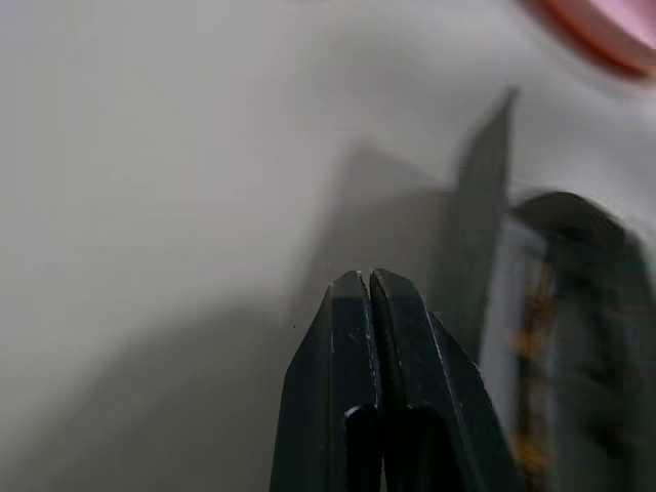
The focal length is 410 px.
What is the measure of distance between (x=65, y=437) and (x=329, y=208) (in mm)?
96

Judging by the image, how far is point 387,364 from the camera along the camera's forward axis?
0.214 feet

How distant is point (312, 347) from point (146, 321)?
5.5 cm

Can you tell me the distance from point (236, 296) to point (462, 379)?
0.069m

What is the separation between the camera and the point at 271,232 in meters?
0.127

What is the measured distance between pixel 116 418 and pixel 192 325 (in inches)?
1.05

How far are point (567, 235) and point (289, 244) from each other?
114mm

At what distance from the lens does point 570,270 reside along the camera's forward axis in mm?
155

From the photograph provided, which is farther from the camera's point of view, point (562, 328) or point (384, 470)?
point (562, 328)

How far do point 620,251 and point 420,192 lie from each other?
77 mm

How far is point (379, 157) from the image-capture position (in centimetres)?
16.1

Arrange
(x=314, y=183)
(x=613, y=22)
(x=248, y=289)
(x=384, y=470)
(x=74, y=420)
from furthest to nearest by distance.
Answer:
(x=613, y=22)
(x=314, y=183)
(x=248, y=289)
(x=74, y=420)
(x=384, y=470)

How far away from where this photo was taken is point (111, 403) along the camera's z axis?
0.092 meters

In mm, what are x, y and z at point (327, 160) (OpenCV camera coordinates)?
(0, -32, 150)

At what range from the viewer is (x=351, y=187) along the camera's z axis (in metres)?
0.148

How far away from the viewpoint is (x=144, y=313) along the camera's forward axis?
0.337 feet

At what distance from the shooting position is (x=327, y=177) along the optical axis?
0.479ft

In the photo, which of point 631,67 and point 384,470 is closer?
point 384,470

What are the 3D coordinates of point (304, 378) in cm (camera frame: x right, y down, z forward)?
(-0.4, 2.0, 6.3)

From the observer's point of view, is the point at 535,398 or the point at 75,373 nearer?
the point at 75,373

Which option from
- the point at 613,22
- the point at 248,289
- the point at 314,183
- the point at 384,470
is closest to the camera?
the point at 384,470

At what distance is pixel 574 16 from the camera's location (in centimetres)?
28.7

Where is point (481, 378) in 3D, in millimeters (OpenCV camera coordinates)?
(24, 21, 63)
